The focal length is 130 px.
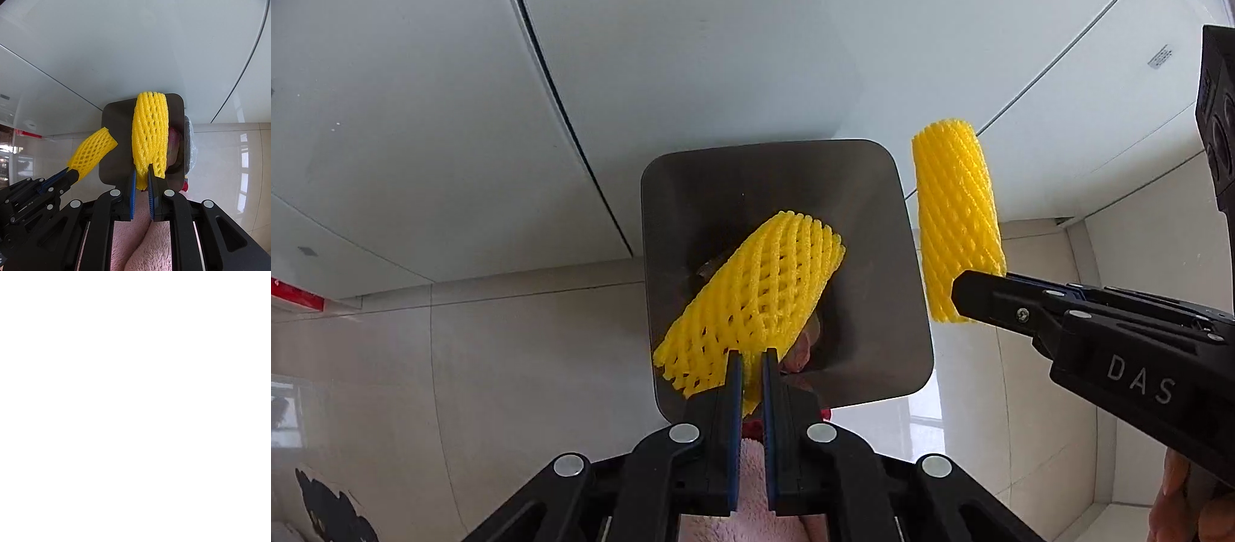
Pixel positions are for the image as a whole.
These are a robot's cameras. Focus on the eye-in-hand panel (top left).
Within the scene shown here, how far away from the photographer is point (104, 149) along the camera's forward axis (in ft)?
0.59

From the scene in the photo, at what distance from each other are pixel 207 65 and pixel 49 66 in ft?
0.91

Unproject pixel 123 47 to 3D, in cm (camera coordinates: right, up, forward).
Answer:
(-1.8, 12.5, 15.1)

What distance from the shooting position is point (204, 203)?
59mm

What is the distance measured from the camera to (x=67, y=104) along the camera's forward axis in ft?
1.08

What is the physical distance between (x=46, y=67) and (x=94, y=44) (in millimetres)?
109

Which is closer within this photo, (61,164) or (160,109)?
(160,109)

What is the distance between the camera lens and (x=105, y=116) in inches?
11.84

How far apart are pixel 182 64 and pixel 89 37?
0.15m

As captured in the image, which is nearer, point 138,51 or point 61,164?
point 138,51

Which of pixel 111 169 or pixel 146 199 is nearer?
pixel 111 169

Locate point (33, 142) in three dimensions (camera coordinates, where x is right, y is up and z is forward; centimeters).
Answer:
(-106.2, -7.0, 102.1)

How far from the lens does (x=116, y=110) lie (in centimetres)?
32.3

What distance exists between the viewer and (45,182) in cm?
12.3

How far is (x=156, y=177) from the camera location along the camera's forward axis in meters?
0.09

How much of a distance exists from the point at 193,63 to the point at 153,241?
345 millimetres

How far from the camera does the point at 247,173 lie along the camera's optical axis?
0.43 m
